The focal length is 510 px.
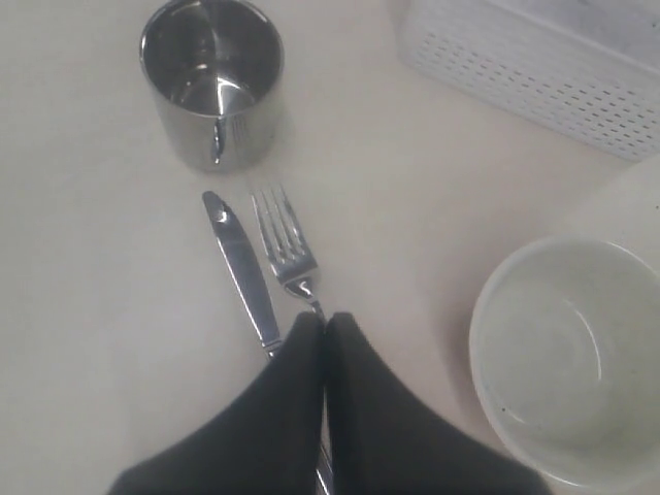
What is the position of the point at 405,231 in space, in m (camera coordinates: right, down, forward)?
(0.048, 0.004, 0.317)

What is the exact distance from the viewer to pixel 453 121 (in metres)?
0.34

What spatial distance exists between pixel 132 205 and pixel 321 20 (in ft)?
0.58

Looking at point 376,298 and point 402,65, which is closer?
point 376,298

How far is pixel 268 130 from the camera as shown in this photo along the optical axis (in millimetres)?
283

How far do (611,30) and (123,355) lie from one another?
15.97 inches

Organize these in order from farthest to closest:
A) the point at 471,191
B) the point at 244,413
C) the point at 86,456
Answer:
the point at 471,191 > the point at 86,456 > the point at 244,413

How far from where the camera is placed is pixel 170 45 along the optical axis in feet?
0.83

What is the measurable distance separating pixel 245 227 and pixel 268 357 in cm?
7.6

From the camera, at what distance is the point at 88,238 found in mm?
286

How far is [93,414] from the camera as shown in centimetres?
26.1

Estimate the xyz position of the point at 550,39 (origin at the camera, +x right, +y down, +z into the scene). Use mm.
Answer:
(130, -109, 301)

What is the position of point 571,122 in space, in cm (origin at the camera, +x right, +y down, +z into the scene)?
(16.7, -7.0, 35.2)

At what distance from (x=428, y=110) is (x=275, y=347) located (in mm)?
185

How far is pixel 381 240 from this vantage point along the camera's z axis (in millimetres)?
313

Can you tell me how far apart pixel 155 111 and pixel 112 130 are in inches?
1.06

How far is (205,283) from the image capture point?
11.36 inches

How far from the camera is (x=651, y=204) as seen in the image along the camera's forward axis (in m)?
0.35

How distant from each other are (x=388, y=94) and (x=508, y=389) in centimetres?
19.9

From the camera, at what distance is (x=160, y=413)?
0.872 feet

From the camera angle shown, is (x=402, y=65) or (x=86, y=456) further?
(x=402, y=65)

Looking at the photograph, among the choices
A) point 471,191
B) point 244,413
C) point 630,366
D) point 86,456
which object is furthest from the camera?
point 471,191

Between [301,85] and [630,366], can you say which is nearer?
[630,366]
